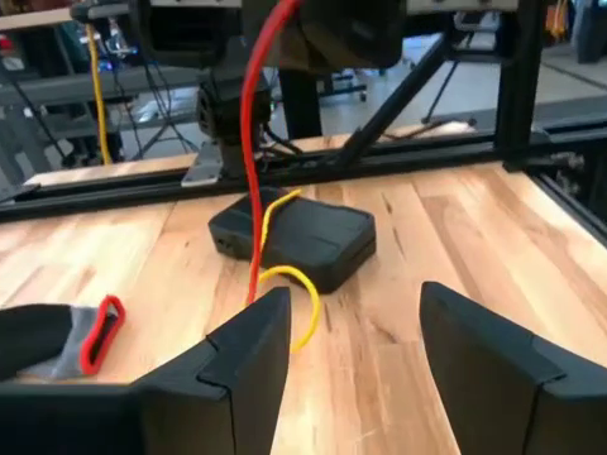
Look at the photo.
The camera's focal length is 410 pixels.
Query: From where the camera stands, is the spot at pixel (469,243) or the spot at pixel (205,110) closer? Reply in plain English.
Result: That would be the spot at pixel (469,243).
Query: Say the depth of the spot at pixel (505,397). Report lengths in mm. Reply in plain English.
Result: Its depth is about 65 millimeters.
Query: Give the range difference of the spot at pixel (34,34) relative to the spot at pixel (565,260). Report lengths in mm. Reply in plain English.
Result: That's about 1802 millimeters.
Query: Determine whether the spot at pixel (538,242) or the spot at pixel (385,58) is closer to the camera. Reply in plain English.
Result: That would be the spot at pixel (385,58).
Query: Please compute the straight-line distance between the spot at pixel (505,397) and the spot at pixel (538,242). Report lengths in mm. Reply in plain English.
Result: Just about 370 millimeters.
